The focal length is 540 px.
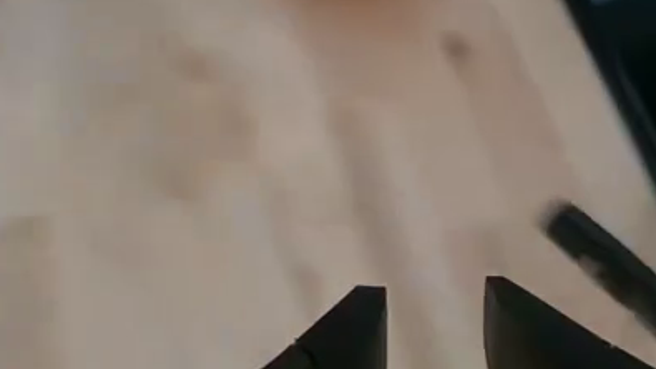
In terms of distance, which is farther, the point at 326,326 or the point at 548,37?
the point at 548,37

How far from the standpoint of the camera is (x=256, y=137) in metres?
0.354

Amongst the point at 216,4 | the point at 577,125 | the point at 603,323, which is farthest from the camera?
the point at 216,4

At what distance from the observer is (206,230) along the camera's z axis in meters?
0.339

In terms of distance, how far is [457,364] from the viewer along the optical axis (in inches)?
11.77

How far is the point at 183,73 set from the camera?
373 millimetres

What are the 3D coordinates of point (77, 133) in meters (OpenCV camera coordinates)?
(-0.161, -0.032, 0.367)

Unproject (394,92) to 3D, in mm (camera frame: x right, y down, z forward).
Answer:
(44, -61, 355)

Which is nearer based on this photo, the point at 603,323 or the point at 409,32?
the point at 603,323

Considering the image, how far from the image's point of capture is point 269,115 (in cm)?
35.8

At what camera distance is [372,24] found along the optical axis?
37.2 centimetres

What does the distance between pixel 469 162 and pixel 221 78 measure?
0.565 ft

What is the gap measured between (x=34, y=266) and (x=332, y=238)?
0.182 m

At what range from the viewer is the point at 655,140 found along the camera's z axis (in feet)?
1.067

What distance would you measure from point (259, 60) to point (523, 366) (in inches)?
12.68

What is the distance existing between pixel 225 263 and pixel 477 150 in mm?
172

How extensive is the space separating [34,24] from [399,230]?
0.953 ft

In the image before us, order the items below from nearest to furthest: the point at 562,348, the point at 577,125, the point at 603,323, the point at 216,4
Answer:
the point at 562,348 → the point at 603,323 → the point at 577,125 → the point at 216,4

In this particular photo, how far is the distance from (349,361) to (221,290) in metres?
0.268

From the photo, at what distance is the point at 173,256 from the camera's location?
13.21 inches

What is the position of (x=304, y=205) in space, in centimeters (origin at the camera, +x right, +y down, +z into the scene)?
(-1.4, 1.3, 33.7)

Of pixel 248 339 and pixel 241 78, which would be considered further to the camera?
pixel 241 78

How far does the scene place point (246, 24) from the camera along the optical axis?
1.248 ft
